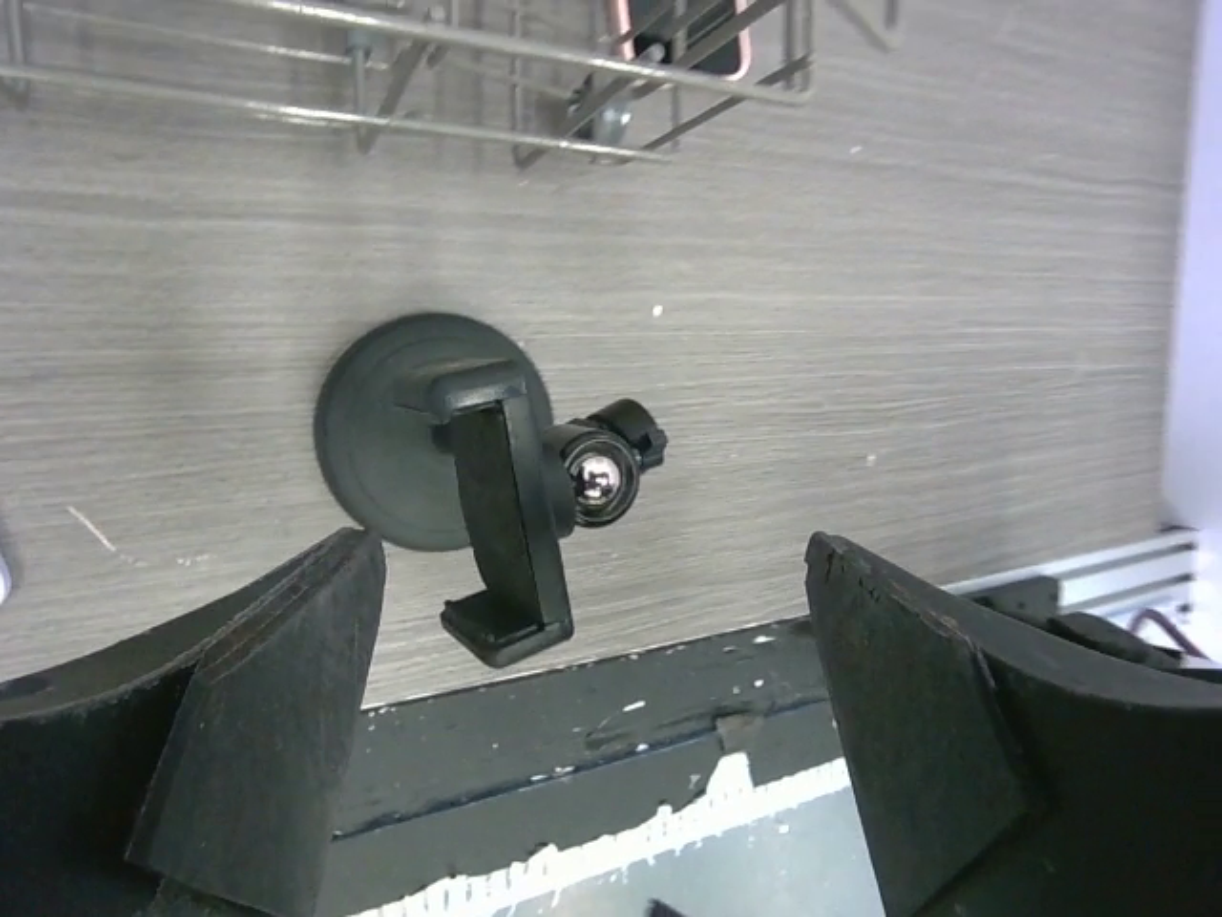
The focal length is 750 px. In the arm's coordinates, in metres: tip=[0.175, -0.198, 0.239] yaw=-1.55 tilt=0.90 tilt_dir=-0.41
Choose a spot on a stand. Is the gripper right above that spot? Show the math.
Stand: at (428, 451)
Where the gripper would land: (528, 526)
Gap right in the picture ≈ 0.019 m (as if seen from straight overhead; perspective puts the point's pixel left of the landing spot)
Gap up in the picture ≈ 0.007 m
Picture right, in the arm's axes = (cos(yaw), sin(yaw)) = (cos(-1.55), sin(-1.55)) = (0.021, -1.000)
Picture up, in the arm's axes = (-sin(yaw), cos(yaw)) = (1.000, 0.021)
Move = gap right × picture right + gap up × picture up = 0.019 × (0.021, -1.000) + 0.007 × (1.000, 0.021) = (0.007, -0.019) m
New position = tip + move = (0.175, -0.198) + (0.007, -0.019) = (0.182, -0.217) m
Length of the move = √(0.007² + (-0.019)²) = 0.02025 m
Lined up (within 0.02 m)? 0.02025 ≥ 0.02, so no
